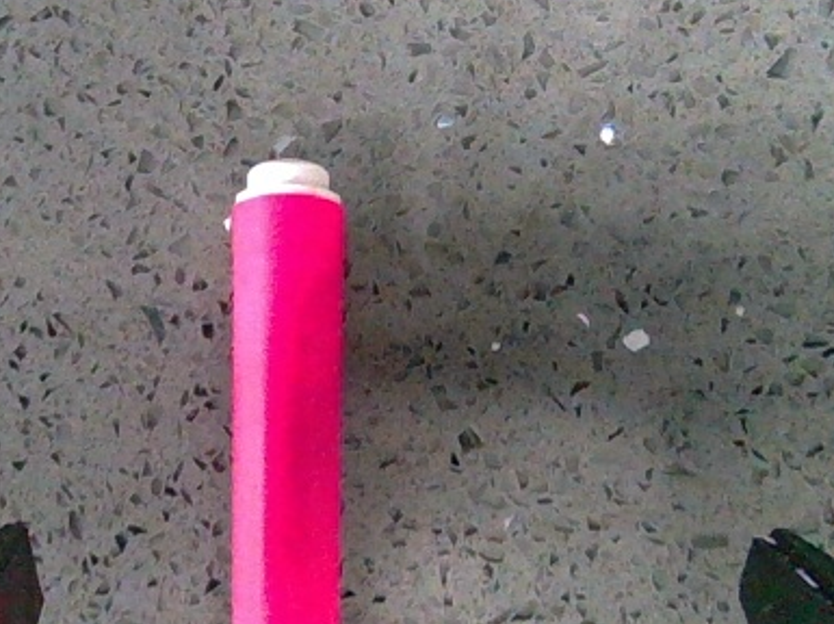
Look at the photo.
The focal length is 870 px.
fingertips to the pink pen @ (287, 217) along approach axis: 1.3 inches.
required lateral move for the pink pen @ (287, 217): Left.
